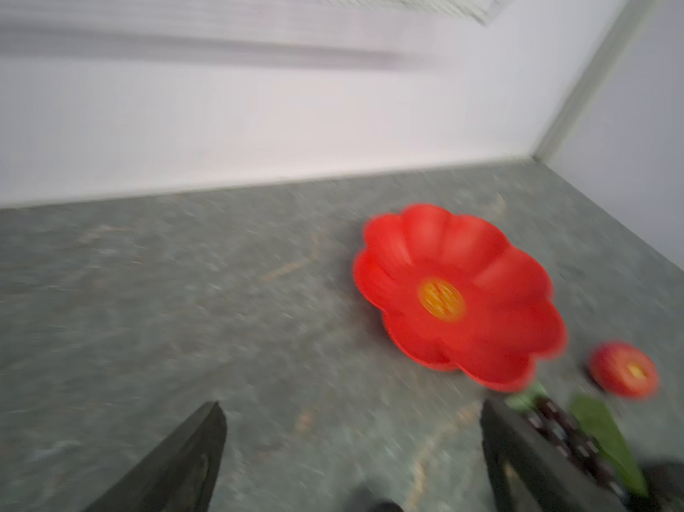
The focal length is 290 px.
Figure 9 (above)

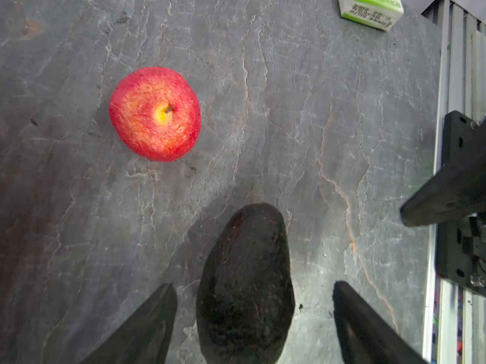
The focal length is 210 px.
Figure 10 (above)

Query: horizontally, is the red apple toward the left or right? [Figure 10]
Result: Left.
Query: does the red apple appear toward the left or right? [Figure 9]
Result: Right.
